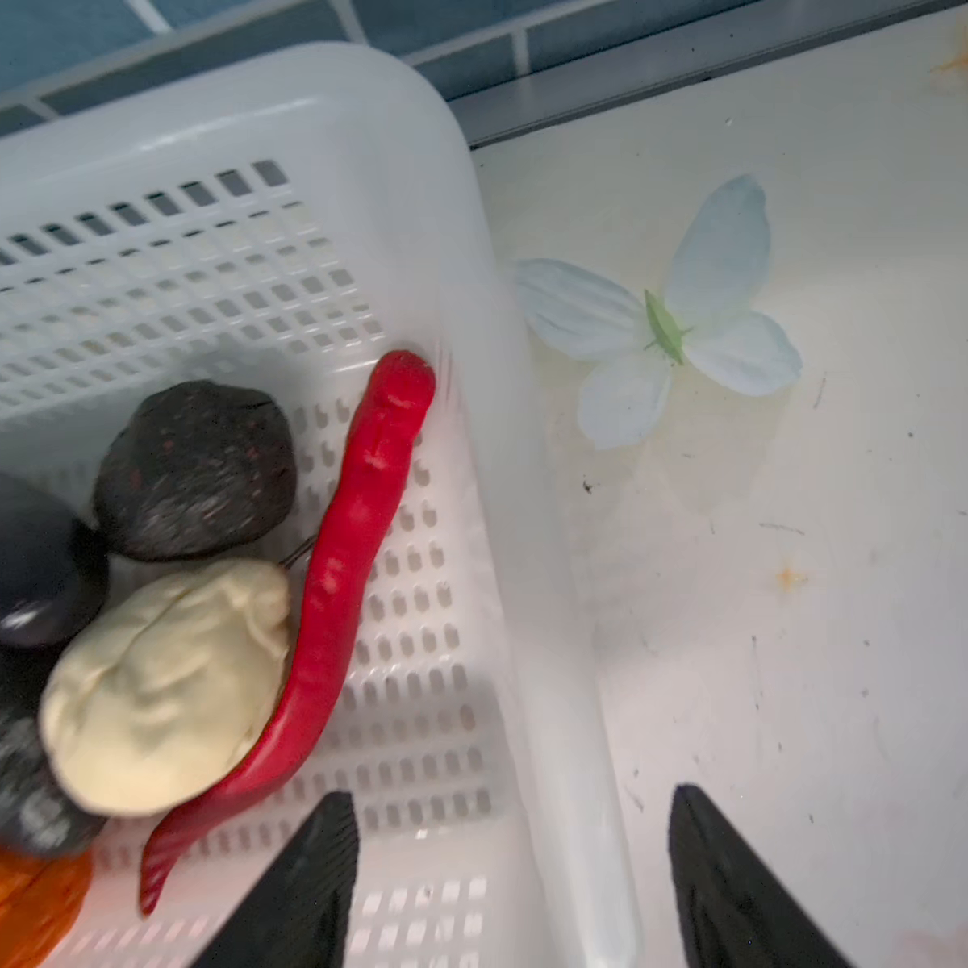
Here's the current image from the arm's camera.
The forward offset of the long red strip located at (x=402, y=385) from the gripper's fingertips along the tool axis is 14.9 centimeters.
To line the gripper up with the long red strip located at (x=402, y=385), it needs to move 3.7 centimeters to the left.
Projected onto the approach axis, the distance from the fingertips to the white perforated plastic basket located at (x=241, y=227) comes to 12.0 centimeters.
The left/right displacement of the white perforated plastic basket located at (x=241, y=227) relative to the tool tip is 7.7 centimeters to the left.
